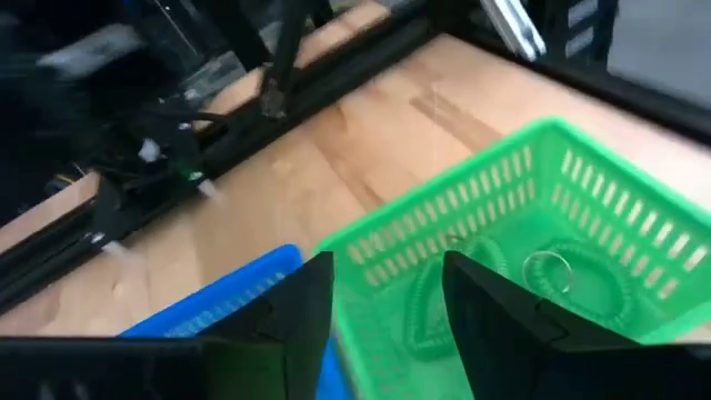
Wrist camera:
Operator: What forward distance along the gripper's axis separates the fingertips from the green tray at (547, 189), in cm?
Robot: 10.8
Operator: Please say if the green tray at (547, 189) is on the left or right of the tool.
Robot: right
